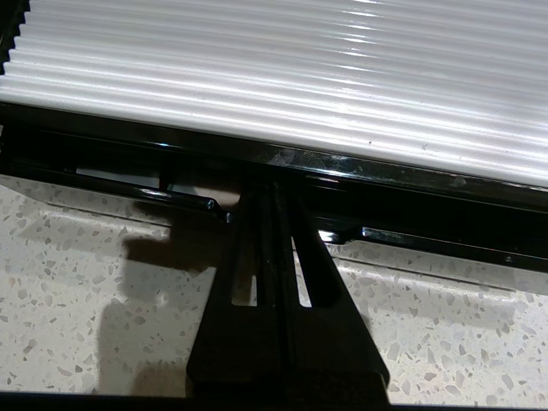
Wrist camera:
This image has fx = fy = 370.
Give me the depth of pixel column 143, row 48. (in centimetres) I'd estimate 11.3 cm.
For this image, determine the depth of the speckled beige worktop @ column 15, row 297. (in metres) 0.154 m, roughly.
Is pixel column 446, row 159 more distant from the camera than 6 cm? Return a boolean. True
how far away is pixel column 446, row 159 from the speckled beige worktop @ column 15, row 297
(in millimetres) They're about 178 mm apart.
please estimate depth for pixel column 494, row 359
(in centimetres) Close to 16.0 cm.
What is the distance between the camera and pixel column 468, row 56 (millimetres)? Roughly 119 mm.
